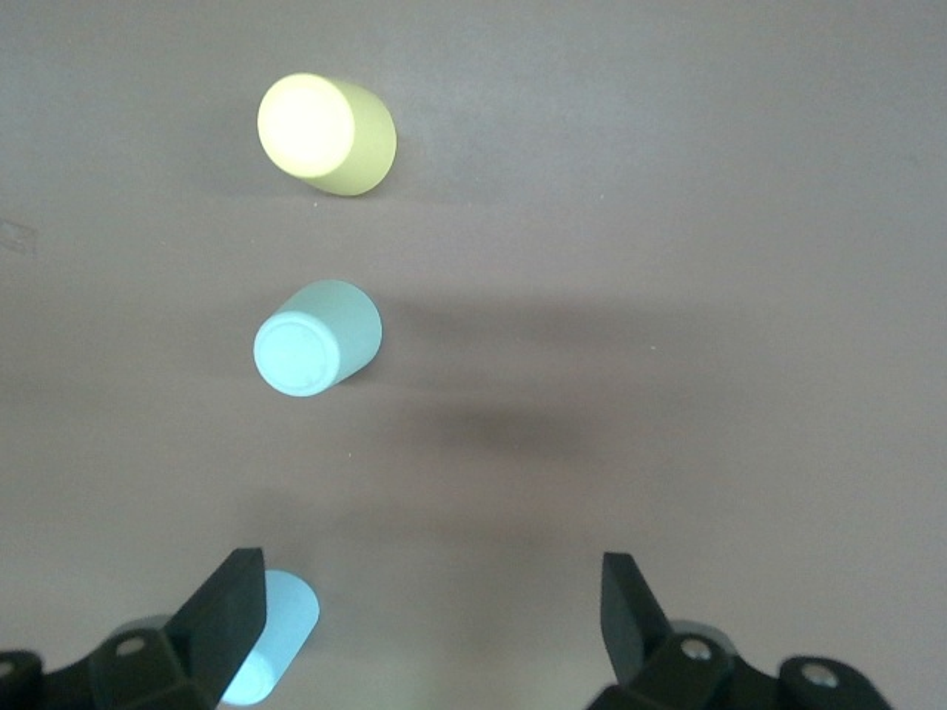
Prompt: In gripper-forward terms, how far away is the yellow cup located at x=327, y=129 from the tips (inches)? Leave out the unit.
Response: 7.2

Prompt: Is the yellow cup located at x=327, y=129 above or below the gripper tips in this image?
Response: above

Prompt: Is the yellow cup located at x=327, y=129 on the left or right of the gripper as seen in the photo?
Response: left

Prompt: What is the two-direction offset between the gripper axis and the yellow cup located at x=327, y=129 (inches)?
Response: left by 2.9, up by 6.7

